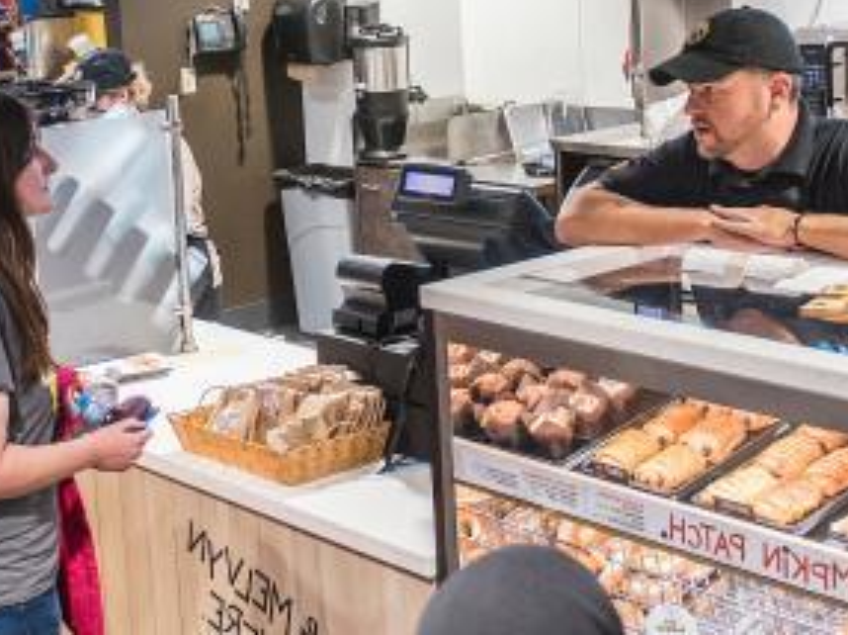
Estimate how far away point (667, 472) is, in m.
2.901
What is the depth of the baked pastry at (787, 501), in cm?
275.6
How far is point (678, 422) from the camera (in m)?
2.930
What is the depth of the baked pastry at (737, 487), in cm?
282.2
